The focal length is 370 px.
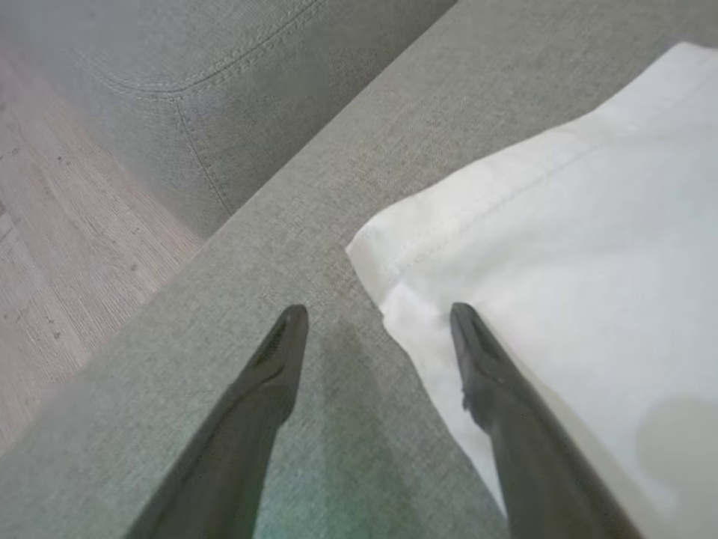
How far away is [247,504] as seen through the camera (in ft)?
0.209

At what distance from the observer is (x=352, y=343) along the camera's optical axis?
0.109m

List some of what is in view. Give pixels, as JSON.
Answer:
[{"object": "garment", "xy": [645, 263]}]

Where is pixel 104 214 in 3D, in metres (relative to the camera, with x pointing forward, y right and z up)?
(0.660, -0.449, 0.097)

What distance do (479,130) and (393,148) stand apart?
3.2 centimetres

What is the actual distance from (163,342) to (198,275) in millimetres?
28

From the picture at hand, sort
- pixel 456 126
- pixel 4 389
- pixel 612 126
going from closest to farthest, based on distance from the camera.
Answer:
pixel 612 126 → pixel 456 126 → pixel 4 389

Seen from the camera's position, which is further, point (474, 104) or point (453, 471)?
point (474, 104)

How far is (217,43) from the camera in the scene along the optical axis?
0.776 ft

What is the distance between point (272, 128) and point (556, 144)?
0.196 metres

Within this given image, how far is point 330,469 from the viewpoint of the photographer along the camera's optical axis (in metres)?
0.096

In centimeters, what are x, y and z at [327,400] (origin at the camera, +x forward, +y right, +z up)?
(10.4, -0.9, -3.7)

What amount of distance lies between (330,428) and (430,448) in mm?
28

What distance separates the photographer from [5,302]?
63.4cm

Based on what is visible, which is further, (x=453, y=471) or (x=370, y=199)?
(x=370, y=199)

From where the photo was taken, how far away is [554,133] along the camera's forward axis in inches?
4.74

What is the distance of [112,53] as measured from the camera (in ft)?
0.832

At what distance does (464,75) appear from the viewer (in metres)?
0.148
